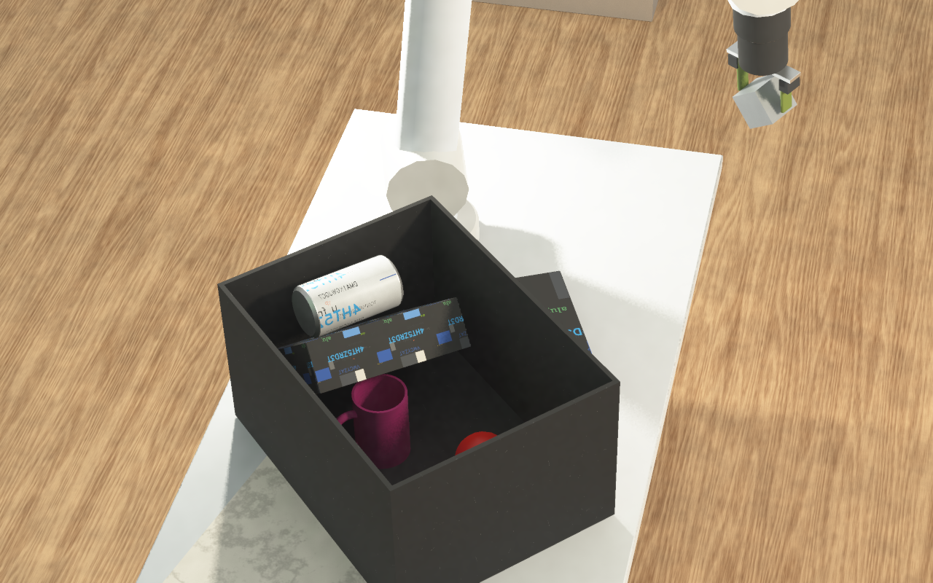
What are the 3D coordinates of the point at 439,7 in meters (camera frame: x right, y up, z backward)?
(-0.033, 0.351, -2.496)

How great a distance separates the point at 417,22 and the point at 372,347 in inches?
16.89

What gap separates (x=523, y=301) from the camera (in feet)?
7.815

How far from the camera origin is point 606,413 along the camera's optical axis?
2277 mm

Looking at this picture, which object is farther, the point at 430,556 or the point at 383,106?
the point at 383,106

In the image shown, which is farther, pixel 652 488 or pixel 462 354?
pixel 652 488

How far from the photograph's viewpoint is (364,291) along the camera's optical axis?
241.3 centimetres

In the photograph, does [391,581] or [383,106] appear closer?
[391,581]

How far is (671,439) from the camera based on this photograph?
3.422 m

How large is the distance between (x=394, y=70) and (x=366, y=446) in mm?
1915

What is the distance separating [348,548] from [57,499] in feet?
3.745

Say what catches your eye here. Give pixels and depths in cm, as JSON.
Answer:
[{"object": "block", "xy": [761, 102], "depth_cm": 265.6}, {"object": "can", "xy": [347, 296], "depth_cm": 240.4}]

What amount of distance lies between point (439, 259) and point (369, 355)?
0.224 metres

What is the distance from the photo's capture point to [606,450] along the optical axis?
2318 mm

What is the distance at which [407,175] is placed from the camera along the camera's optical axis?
2644 mm

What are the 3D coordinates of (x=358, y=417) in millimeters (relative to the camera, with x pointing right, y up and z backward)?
(-130, -151, -2419)

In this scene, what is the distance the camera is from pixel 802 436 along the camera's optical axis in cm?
342.1

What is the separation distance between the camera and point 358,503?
7.378 feet
